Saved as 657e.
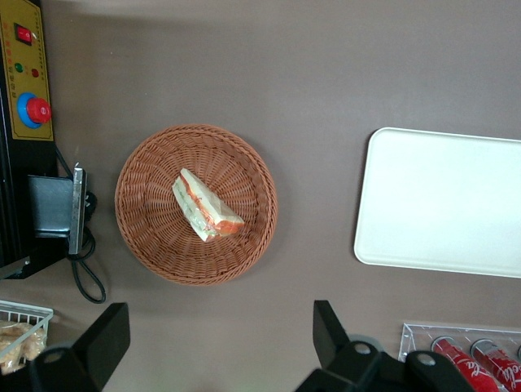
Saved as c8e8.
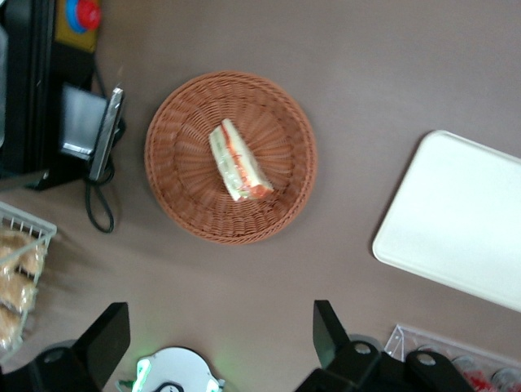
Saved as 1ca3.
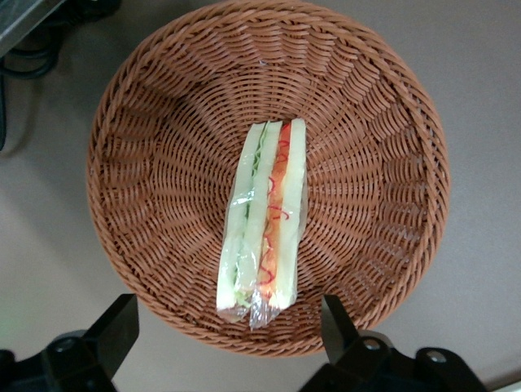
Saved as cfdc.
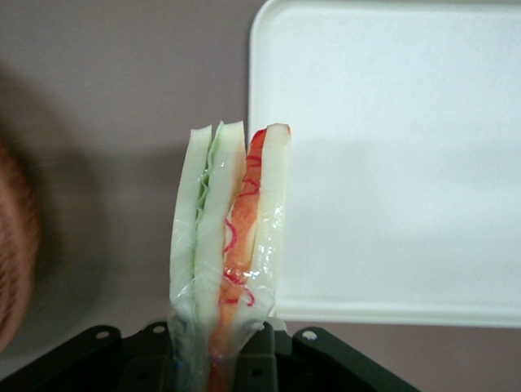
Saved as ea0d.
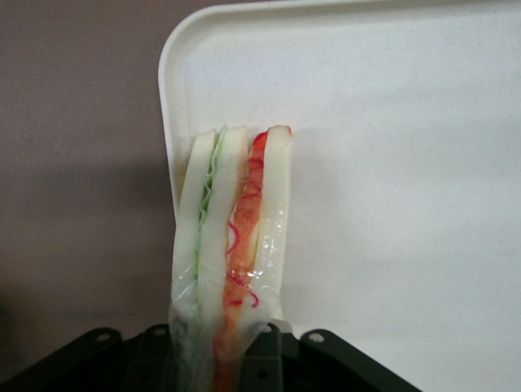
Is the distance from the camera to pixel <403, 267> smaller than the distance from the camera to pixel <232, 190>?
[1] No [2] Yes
[1]

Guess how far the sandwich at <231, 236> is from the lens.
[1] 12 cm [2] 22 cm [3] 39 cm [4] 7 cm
[1]

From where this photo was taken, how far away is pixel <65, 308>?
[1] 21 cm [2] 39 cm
[1]

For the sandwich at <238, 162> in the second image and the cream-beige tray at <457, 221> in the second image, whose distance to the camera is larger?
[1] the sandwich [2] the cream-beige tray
[2]

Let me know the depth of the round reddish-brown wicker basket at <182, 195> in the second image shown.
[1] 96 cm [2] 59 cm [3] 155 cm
[2]

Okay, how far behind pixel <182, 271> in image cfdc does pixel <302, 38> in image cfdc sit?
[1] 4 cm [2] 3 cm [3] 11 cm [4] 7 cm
[3]

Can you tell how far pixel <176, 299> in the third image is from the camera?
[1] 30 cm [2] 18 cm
[1]

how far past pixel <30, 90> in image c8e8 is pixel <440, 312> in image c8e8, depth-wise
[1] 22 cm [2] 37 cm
[1]

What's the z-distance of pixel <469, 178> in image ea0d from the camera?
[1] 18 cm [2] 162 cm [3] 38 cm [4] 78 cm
[1]

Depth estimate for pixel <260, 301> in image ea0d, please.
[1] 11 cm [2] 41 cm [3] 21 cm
[1]

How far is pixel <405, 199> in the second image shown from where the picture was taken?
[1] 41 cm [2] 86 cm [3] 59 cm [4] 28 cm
[3]

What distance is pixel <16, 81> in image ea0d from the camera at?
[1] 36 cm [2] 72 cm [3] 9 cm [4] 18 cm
[4]

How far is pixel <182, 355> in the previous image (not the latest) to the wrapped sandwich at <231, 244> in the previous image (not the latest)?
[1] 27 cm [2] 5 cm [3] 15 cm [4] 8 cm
[2]

